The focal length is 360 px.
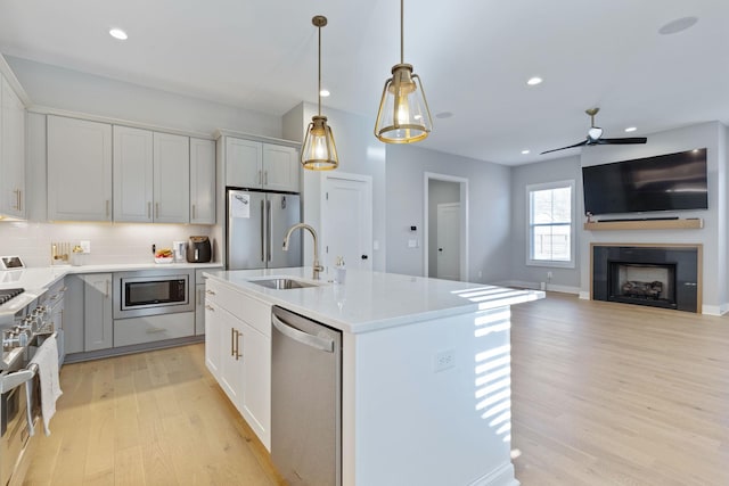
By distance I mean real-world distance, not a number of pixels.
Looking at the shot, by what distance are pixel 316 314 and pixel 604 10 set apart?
3.20 meters

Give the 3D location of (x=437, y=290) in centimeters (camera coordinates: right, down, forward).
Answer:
(39, 25, 188)

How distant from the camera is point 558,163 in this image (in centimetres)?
759

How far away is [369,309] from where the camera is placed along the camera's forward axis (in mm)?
1394

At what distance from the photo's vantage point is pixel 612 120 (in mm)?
5273

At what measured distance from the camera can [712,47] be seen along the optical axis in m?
3.24

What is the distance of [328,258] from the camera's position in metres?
4.66

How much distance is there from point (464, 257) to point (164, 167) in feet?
18.5

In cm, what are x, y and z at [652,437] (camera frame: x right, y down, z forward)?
(167, 113, 207)

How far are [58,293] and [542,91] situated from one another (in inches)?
208

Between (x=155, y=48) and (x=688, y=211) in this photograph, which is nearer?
(x=155, y=48)

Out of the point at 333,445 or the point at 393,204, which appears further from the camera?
the point at 393,204

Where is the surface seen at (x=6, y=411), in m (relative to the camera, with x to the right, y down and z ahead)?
(-1.25, 0.59, 1.25)

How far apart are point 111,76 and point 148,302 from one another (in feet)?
8.05

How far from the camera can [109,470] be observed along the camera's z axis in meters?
1.82

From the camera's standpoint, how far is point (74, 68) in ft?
12.0

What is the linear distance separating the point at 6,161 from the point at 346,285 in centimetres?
288

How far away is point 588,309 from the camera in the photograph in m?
5.75

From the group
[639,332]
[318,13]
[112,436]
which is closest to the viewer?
[112,436]

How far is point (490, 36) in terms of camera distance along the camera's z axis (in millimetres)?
3102

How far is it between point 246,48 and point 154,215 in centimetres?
202

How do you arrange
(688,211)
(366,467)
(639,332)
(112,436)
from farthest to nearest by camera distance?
(688,211)
(639,332)
(112,436)
(366,467)

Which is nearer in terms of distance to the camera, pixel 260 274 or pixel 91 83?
pixel 260 274
